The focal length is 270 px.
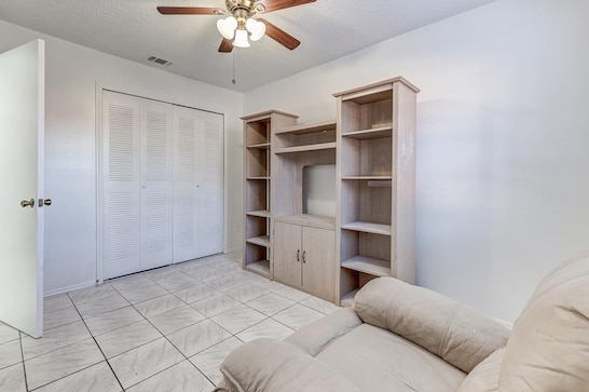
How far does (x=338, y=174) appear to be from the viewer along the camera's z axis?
259 cm

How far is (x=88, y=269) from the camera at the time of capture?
9.42 ft

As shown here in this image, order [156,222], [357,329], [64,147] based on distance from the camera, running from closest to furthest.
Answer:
[357,329], [64,147], [156,222]

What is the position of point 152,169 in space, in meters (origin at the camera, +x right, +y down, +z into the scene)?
(-1.82, -0.35, 3.34)

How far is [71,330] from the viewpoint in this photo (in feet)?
6.70

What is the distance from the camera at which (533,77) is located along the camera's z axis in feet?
6.64

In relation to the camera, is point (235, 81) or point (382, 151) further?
point (235, 81)

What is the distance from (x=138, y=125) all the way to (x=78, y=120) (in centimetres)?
60

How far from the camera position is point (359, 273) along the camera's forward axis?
2.90 m

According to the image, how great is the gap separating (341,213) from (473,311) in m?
1.48

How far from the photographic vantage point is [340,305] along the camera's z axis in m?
2.58

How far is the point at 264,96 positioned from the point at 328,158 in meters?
1.56

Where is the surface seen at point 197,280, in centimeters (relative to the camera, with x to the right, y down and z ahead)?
(-113, 97, 313)

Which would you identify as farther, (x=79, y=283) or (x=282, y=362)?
(x=79, y=283)

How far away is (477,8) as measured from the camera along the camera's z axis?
2.21 metres

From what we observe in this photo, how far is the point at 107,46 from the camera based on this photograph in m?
2.74

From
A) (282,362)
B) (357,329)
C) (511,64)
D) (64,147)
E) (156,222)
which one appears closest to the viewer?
(282,362)

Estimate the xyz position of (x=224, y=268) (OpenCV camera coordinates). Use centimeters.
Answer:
(-93, 95, 357)

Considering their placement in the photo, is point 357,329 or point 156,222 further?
point 156,222

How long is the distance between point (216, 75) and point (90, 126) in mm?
1627

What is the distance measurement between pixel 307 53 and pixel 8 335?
3618mm

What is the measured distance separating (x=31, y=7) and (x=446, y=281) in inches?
167

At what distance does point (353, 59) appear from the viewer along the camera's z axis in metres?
2.96
